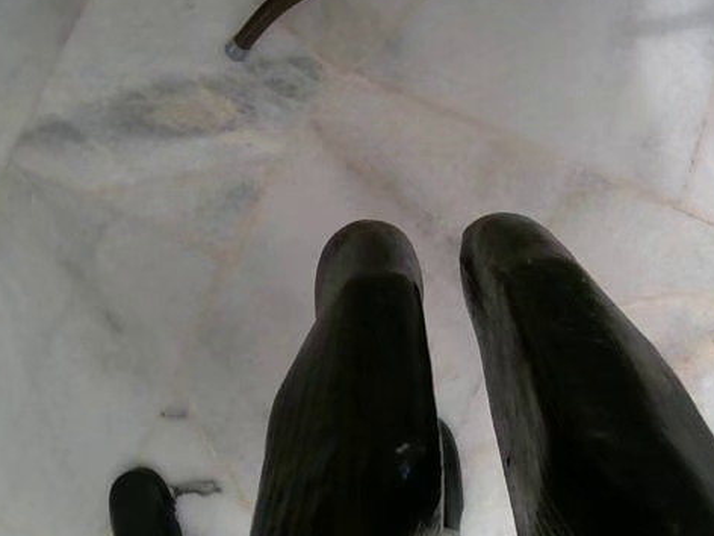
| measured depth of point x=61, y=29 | 76.8 centimeters. |
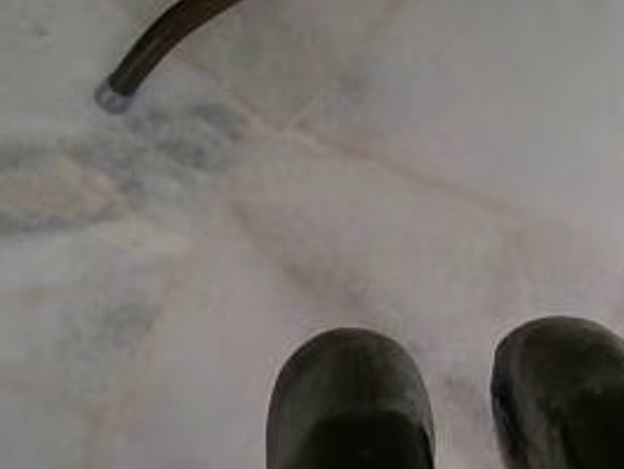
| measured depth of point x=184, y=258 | 71.0 centimeters. |
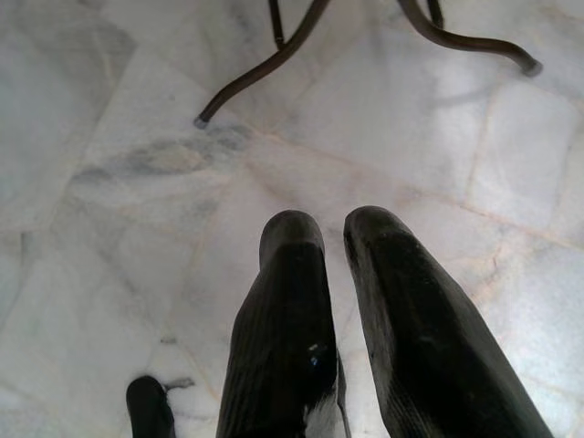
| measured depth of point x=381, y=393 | 7.6 centimeters. |
